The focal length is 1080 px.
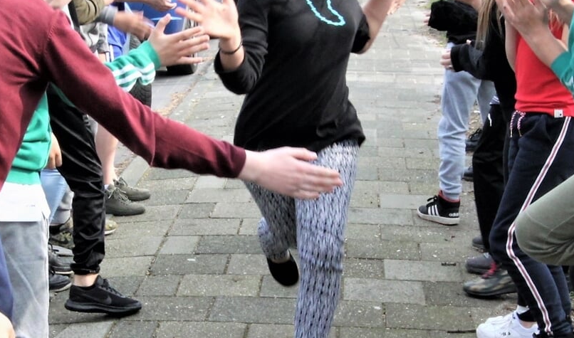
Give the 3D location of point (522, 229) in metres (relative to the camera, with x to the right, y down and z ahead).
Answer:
(0.66, 0.17, 3.00)

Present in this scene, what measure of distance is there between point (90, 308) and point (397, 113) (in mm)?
4622

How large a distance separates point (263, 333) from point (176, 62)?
200cm

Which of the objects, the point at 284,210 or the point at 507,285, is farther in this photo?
the point at 507,285

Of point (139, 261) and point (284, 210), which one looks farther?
point (139, 261)

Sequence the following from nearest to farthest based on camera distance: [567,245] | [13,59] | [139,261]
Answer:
[13,59]
[567,245]
[139,261]

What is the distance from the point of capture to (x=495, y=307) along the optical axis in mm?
4803

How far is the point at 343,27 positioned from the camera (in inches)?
146

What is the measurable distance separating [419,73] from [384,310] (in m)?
6.10

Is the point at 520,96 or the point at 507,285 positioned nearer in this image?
the point at 520,96

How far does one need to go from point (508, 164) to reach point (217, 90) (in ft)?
20.0

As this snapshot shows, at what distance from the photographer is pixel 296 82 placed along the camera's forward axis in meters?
3.66

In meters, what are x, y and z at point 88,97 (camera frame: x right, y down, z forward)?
(-0.46, -0.17, 2.54)

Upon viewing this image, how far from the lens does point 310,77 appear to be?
144 inches

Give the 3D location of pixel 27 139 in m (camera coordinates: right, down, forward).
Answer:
(-0.74, -0.09, 3.11)

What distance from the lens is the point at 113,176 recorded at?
650cm

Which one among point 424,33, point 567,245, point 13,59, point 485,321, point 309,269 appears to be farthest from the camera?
point 424,33

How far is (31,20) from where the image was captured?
2.52 meters

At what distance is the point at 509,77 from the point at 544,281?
39.1 inches

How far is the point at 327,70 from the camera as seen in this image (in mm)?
3699

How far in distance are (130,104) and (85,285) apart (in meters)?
2.38

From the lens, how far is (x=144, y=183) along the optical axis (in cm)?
697

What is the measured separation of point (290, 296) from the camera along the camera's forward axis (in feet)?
16.3
